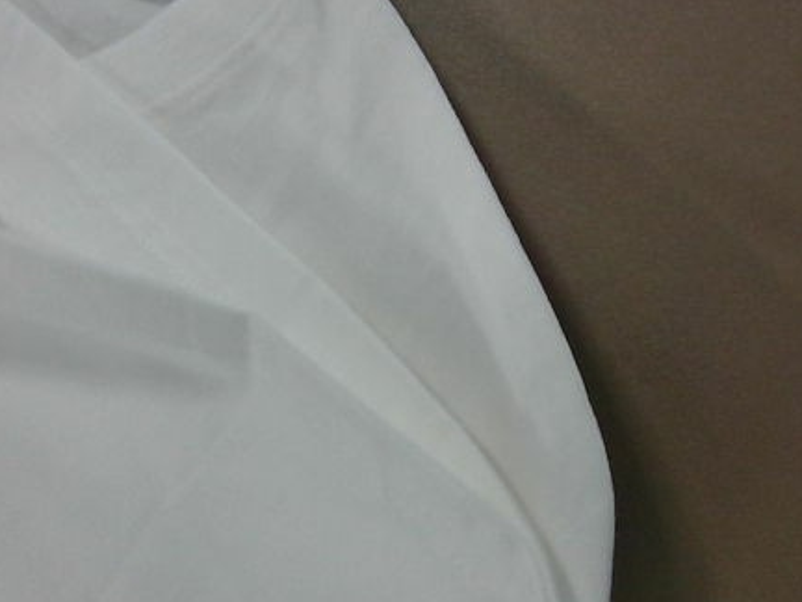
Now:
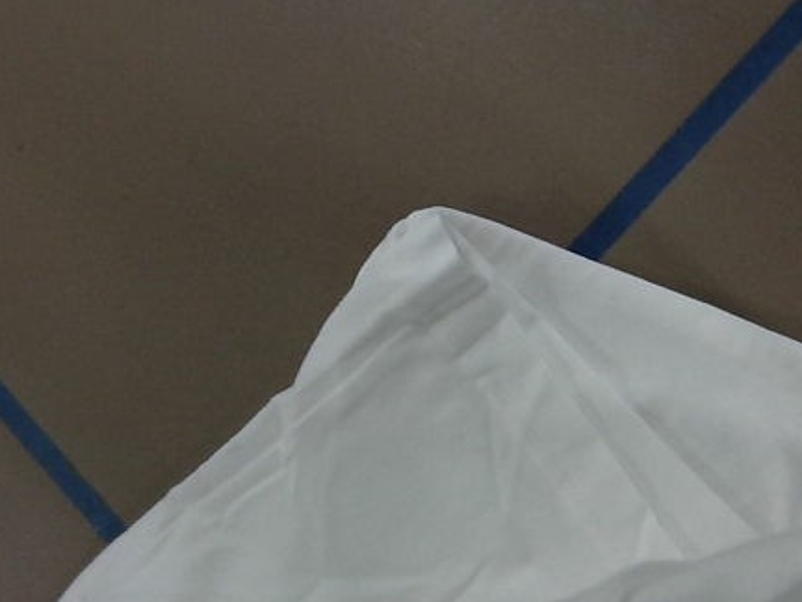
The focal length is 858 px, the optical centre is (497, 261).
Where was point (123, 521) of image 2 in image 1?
out of view
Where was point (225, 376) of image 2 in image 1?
out of view
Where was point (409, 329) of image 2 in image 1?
out of view
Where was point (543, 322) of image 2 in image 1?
out of view
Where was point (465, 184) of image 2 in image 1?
out of view
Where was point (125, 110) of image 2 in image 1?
out of view
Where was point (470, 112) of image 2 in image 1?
out of view
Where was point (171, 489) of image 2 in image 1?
out of view
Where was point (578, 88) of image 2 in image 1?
out of view
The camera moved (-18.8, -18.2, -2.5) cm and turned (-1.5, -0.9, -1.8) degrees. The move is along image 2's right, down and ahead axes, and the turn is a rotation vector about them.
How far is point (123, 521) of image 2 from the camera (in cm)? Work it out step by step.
In image 1: out of view, so can't triangulate
Depth by eye ~ 31.1 cm
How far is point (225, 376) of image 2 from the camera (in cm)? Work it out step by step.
In image 1: out of view, so can't triangulate
Depth by eye ~ 30.4 cm
